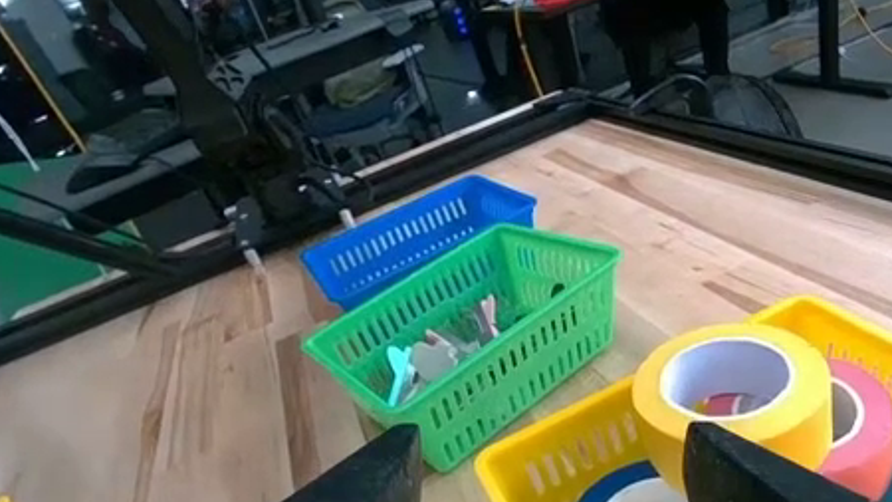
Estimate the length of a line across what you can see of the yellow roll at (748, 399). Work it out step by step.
Physical size: about 5.7 cm
Endpoints: (637, 418), (829, 387)
Size in pixels = sqrt((829 - 637)^2 + (418 - 387)^2) = 194 px
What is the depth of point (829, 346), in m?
0.252
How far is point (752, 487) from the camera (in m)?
0.083
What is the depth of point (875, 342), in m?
0.230
